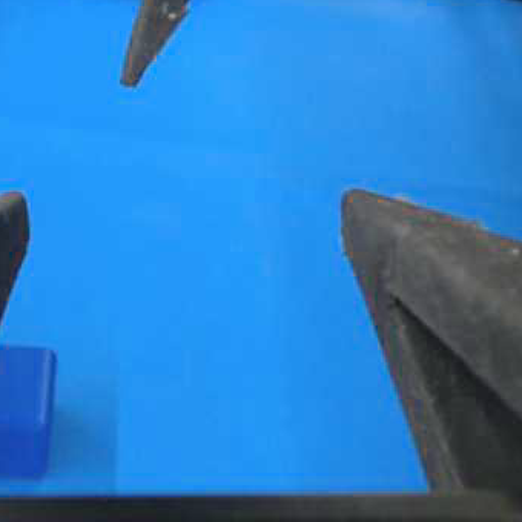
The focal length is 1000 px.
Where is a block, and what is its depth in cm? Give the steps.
Position in the image: (11, 412)
Edge pixels: (1, 478), (13, 346)
Span in the image = sqrt((13 - 1)**2 + (478 - 346)**2) = 133 px
True span ~ 5.5 cm
Distance = focal length * true span / span in the image = 1000 * 5.5 / 133 = 41.4 cm
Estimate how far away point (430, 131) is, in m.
0.669
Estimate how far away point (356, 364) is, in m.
0.507
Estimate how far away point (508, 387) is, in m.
0.094
